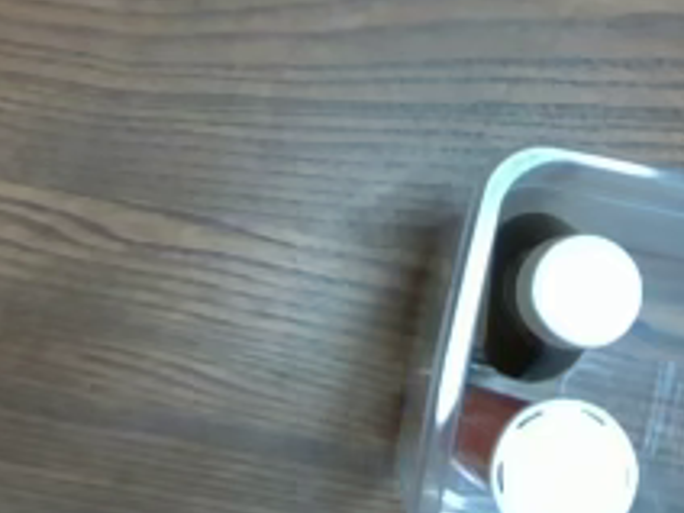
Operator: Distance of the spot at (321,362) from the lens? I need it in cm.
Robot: 38.2 cm
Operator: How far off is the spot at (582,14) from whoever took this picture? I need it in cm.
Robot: 40.2 cm
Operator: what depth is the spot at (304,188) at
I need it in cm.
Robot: 38.5 cm
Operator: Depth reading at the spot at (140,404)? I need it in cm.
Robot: 37.3 cm
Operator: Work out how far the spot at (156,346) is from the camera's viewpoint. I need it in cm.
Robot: 37.5 cm
